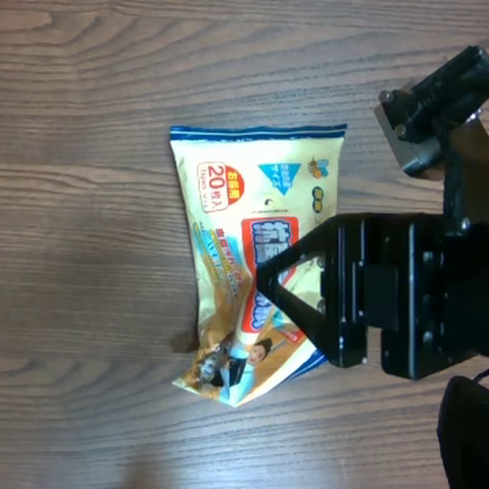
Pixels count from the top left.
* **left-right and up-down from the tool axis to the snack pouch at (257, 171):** Right by 0.043 m; down by 0.024 m
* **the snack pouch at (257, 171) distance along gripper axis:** 0.250 m
